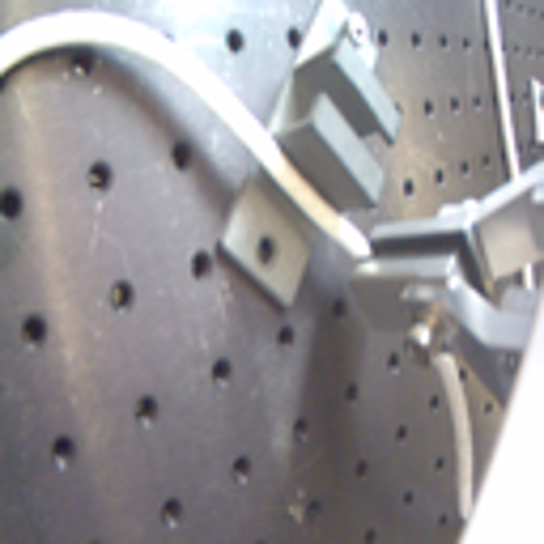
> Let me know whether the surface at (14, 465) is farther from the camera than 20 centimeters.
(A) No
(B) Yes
A
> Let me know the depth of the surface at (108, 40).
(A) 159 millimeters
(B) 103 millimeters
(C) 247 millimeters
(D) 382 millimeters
B
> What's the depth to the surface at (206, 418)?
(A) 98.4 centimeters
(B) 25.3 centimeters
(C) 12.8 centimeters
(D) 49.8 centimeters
C
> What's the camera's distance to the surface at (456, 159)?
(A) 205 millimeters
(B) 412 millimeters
A
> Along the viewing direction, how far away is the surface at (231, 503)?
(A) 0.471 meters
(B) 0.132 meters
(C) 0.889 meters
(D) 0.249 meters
B
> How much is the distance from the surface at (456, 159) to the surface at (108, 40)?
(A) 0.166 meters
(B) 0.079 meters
A
